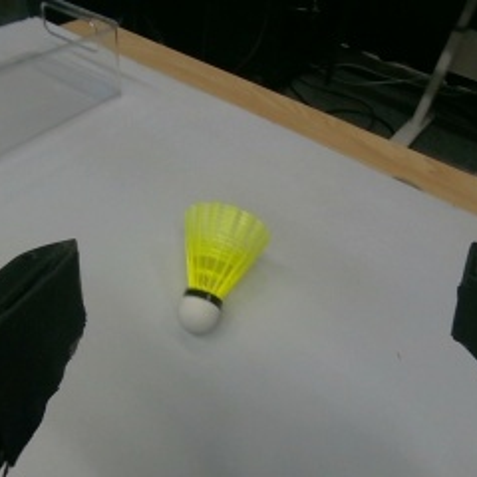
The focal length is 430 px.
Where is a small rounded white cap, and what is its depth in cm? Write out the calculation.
Location: (197, 317)
Endpoints: (177, 310), (219, 321)
Apparent size = sqrt((219 - 177)^2 + (321 - 310)^2) = 43 px
Physical size ≈ 2.8 cm
Depth = focal length * physical size / apparent size = 430 * 2.8 / 43 = 28.0 cm
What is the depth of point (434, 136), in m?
1.650
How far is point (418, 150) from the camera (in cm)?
158.3
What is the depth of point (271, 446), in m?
0.242
